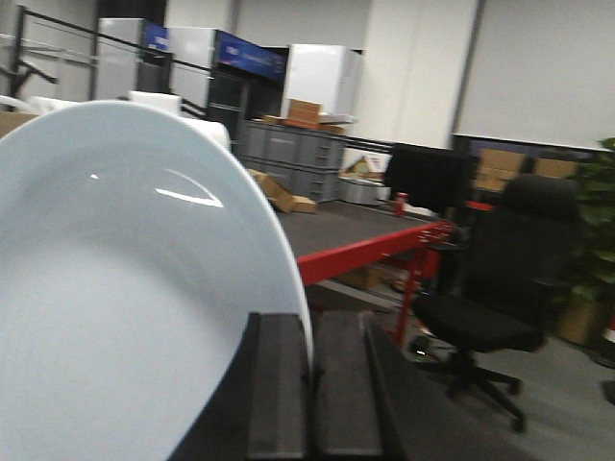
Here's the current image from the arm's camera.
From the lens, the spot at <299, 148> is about 99.7 in away.
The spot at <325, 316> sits 4.4 in from the camera.
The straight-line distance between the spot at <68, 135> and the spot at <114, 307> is 2.5 in.
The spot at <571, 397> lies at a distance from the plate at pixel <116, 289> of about 101.6 in.
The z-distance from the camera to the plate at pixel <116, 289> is 6.8 in.
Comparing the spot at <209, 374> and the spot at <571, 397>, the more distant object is the spot at <571, 397>.
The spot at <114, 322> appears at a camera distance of 6.7 in.
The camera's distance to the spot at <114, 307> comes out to 6.7 in.
